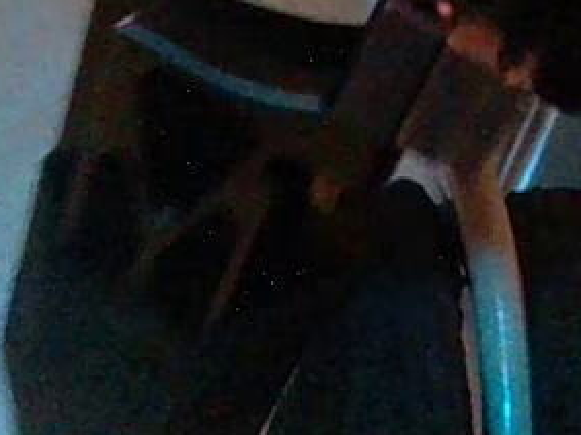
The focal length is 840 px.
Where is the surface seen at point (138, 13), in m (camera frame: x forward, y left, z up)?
(0.090, 0.016, 0.022)

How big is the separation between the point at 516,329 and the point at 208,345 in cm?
3.8

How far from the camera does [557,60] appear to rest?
2.84 inches

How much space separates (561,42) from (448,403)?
0.03m

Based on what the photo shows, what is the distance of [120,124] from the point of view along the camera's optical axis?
0.296ft

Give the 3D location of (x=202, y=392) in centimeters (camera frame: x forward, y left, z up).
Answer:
(9.6, 1.0, -2.0)

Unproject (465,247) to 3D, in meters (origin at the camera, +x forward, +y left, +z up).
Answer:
(0.073, -0.016, -0.003)

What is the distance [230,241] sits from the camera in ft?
0.28

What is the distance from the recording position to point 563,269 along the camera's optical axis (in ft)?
0.23

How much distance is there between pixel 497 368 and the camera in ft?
0.22

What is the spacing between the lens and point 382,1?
71 mm

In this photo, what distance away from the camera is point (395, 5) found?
0.07 metres

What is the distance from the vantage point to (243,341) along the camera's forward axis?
0.301ft

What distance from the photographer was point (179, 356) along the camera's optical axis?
0.310ft
